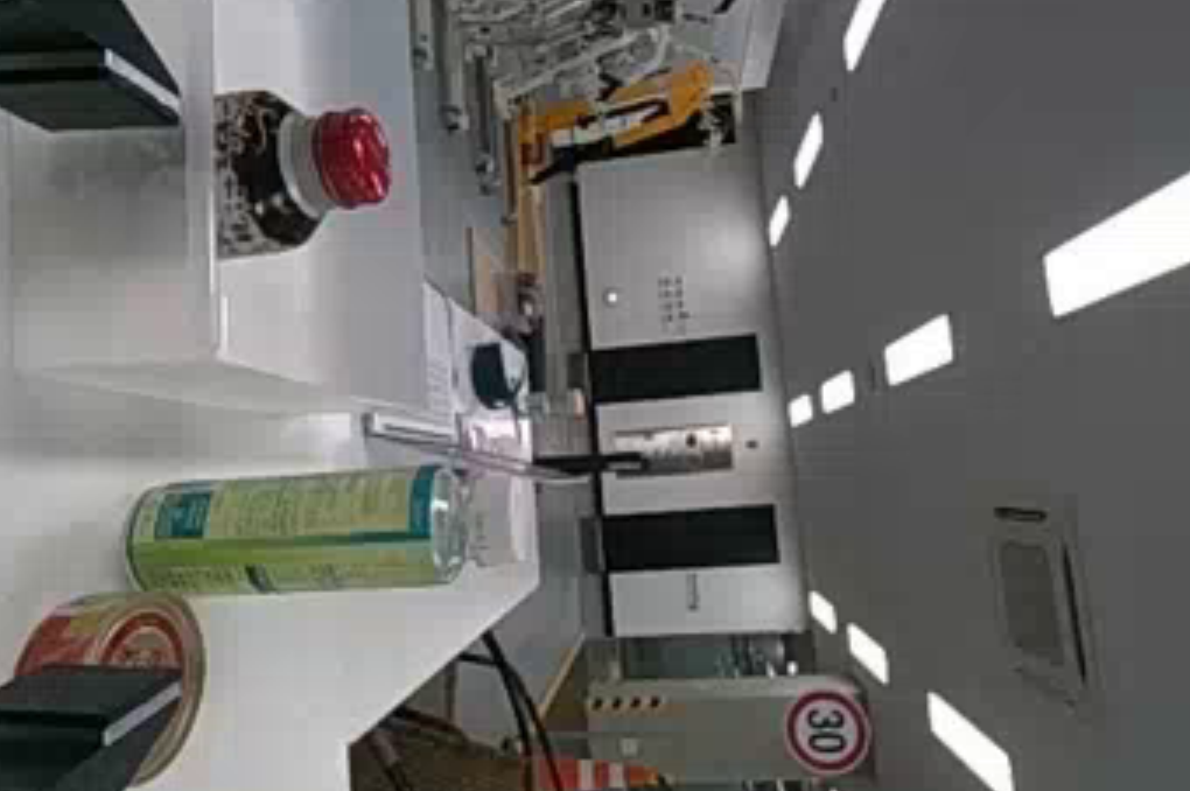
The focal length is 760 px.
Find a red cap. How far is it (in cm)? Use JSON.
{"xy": [355, 162], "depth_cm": 30.3}
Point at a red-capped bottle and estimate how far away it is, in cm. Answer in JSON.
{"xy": [302, 166], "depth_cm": 30.0}
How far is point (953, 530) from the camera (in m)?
4.039
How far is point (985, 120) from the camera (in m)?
3.493
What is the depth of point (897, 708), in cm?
502.1
